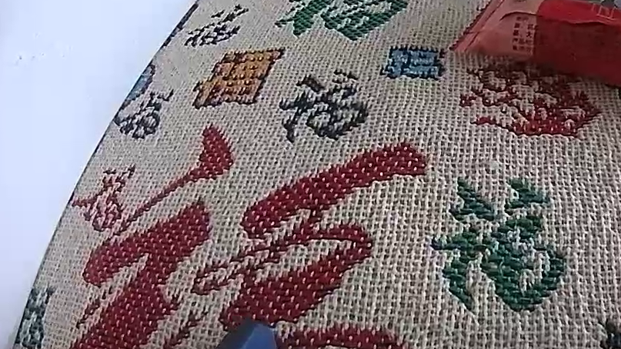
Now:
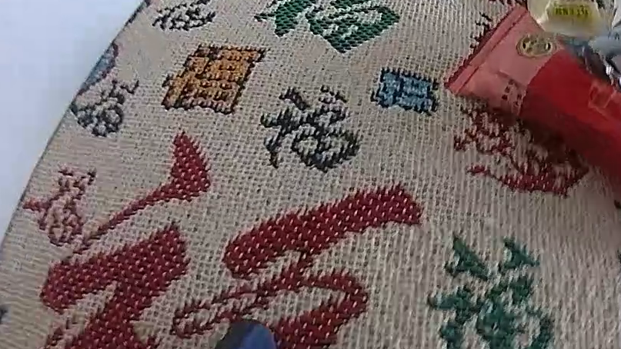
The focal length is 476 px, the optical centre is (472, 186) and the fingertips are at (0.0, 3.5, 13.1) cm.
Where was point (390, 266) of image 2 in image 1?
[395, 213]
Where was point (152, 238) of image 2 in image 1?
[181, 214]
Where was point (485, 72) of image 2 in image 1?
[484, 32]
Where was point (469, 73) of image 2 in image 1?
[472, 37]
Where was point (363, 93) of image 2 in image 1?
[373, 70]
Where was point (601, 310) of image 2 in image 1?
[618, 243]
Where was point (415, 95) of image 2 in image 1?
[422, 65]
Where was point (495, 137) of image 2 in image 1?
[502, 91]
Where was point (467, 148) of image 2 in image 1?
[473, 103]
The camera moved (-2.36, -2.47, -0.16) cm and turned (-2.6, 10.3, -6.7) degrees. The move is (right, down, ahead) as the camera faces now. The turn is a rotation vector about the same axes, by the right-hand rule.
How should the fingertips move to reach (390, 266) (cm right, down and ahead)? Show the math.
Same point in image 1: (395, 213)
Lens distortion: small
Corrected for the turn = (395, 213) rotated by (2.6, -10.3, 6.7) degrees = (302, 177)
Disparity in y = 177 - 266 = -89 px
Pixels from centre = 177 - 186 = -9 px
Depth = (focal length × move down - pixels from centre × move ahead) / disparity = (476 × (-2.47) - (-9) × (-0.16)) / (-89) = (-1175.72 - 1.44) / (-89) = -1177.16 / (-89) = 13.2 cm
Right of the camera = (x - centre x) × depth / focal length = (390 - 472) × 13.2 / 476 = -2.3 cm
Down from the camera = (y - centre y) × depth / focal length = (266 - 186) × 13.2 / 476 = 2.2 cm
From the fingertips = (right, down, depth) - fingertips = (-2.3, 2.2, 13.2) - (0.0, 3.5, 13.1) = (-2.3, -1.3, 0.1) cm
Between the fingers? maybe
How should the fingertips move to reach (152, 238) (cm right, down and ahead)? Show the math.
Same point in image 1: (181, 214)
Lens distortion: significant, but it mostly cancels in the depth
Corrected for the turn = (181, 214) rotated by (2.6, -10.3, 6.7) degrees = (47, 150)
Disparity in x = 47 - 152 = -105 px
Pixels from centre = 47 - 472 = -425 px
Depth = (focal length × move right - pixels from centre × move ahead) / disparity = (476 × (-2.36) - (-425) × (-0.16)) / (-105) = (-1123.36 - 68) / (-105) = -1191.36 / (-105) = 11.3 cm
Right of the camera ≈ -9.1 cm
Down from the camera ≈ 1.5 cm
From the fingertips = (right, down, depth) - fingertips = (-9.1, 1.5, 11.3) - (0.0, 3.5, 13.1) = (-9.1, -2.0, -1.8) cm
Between the fingers? no
